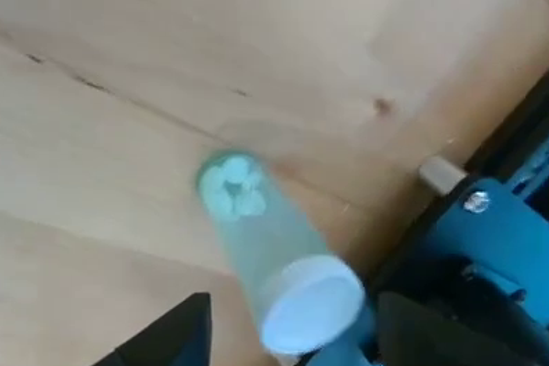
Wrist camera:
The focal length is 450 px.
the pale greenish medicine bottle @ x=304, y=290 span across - 2.4 centimetres
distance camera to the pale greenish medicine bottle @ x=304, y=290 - 10.1 centimetres
